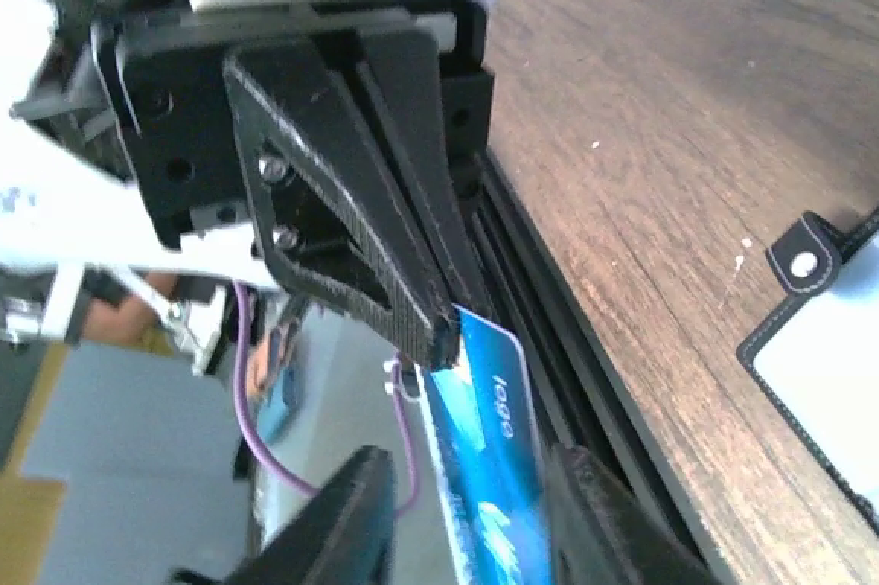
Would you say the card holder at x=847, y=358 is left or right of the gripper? right
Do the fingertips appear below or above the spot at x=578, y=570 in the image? above
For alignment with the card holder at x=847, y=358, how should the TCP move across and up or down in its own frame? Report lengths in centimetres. right by 13.0 centimetres; down by 4.3 centimetres
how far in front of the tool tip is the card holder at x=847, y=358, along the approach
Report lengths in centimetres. 10.1 centimetres
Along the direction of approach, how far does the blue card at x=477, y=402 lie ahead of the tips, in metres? 0.022 metres
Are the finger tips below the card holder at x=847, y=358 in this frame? yes
